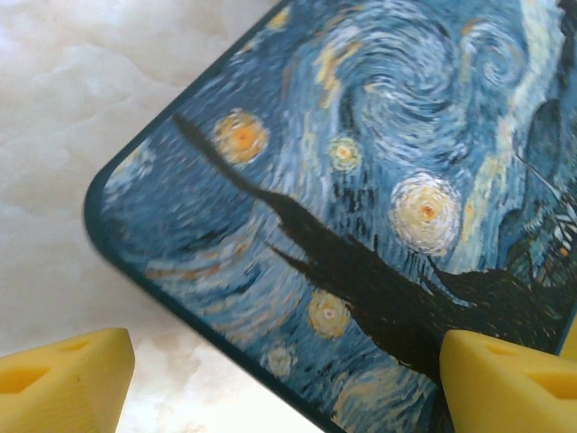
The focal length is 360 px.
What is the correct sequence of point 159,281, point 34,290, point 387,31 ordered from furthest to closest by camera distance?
point 34,290 → point 387,31 → point 159,281

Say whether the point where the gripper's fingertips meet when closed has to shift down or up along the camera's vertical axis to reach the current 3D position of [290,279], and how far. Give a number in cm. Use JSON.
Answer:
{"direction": "up", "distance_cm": 2.0}

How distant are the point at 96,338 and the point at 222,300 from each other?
0.03 metres

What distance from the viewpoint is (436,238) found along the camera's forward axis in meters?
0.10

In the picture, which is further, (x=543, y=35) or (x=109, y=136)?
(x=109, y=136)

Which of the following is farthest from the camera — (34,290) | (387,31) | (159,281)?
(34,290)

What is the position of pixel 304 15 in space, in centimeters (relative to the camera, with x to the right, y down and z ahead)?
(0.6, -5.5, 9.5)

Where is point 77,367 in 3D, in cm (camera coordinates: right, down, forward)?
(-4.2, 3.0, 7.1)

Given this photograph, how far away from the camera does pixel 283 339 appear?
0.08 m

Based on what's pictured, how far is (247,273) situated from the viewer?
83 millimetres

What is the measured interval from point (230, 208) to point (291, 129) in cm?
2.6

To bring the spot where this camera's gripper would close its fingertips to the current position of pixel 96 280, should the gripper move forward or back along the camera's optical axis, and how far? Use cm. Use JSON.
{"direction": "forward", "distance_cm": 4.4}

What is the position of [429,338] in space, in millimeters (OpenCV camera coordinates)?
(38, 31, 92)

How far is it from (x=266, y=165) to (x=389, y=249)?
39mm

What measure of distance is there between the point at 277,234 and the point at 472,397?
0.06 meters

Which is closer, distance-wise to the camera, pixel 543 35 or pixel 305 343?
pixel 305 343

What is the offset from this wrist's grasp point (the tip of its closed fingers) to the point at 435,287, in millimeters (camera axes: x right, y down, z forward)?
(40, -16, 1)

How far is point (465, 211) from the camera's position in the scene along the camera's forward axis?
10.1cm

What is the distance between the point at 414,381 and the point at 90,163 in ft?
0.46

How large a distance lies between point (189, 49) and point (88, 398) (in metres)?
0.15

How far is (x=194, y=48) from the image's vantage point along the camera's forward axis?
16.4cm

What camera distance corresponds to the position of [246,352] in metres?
0.08

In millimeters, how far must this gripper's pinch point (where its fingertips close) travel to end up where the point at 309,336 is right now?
13

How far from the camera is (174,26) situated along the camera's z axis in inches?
6.39

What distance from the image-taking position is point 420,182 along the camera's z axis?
0.320 ft

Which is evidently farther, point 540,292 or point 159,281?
point 540,292

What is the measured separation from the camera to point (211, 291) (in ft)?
0.27
